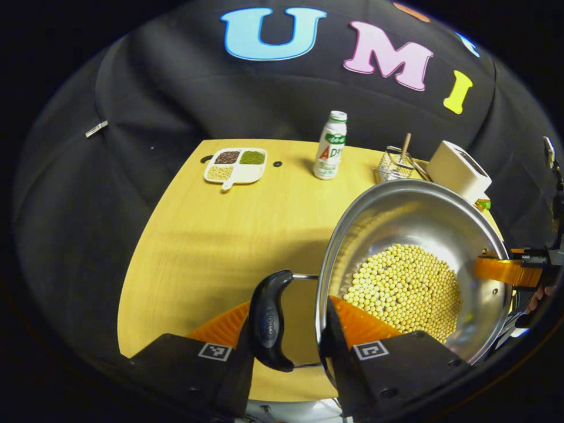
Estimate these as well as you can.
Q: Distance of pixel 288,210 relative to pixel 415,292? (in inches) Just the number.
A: 12.1
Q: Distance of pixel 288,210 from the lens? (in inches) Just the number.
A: 16.2
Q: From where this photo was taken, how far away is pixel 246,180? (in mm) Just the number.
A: 451
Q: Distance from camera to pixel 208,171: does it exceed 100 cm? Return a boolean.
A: False
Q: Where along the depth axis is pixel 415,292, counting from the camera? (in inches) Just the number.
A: 6.4
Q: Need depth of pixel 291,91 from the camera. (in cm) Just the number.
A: 50.8
